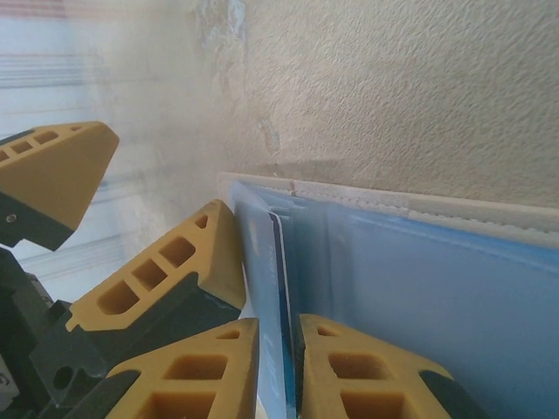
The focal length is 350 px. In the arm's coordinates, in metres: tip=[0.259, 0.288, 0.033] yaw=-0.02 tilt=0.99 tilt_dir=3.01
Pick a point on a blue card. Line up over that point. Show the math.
Blue card: pixel (280, 271)
Going straight down, the gripper lands at: (329, 308)
Error right in the image ≈ -0.018 m
Error up in the image ≈ 0.005 m
Image right, in the arm's axes = (cos(yaw), sin(yaw)) = (cos(-0.02), sin(-0.02)) = (1.000, -0.020)
Image up, in the arm's axes = (-sin(yaw), cos(yaw)) = (0.020, 1.000)
Move = error right × image right + error up × image up = -0.018 × (1.000, -0.020) + 0.005 × (0.020, 1.000) = (-0.018, 0.005) m
Goal = tip + move = (0.259, 0.288) + (-0.018, 0.005) = (0.241, 0.293) m
Distance to move = √((-0.018)² + 0.005²) = 0.019 m
Lined up before moving (within 0.02 m)? 0.019 < 0.02, so yes
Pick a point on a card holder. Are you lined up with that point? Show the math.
Card holder: pixel (437, 279)
Going straight down, the gripper lands at: (329, 308)
Error right in the image ≈ 0.030 m
Error up in the image ≈ 0.026 m
Image right, in the arm's axes = (cos(yaw), sin(yaw)) = (cos(-0.02), sin(-0.02)) = (1.000, -0.020)
Image up, in the arm's axes = (-sin(yaw), cos(yaw)) = (0.020, 1.000)
Move = error right × image right + error up × image up = 0.030 × (1.000, -0.020) + 0.026 × (0.020, 1.000) = (0.031, 0.025) m
Goal = tip + move = (0.259, 0.288) + (0.031, 0.025) = (0.290, 0.313) m
Distance to move = √(0.031² + 0.025²) = 0.040 m
Lined up (within 0.02 m)? 0.040 ≥ 0.02, so no
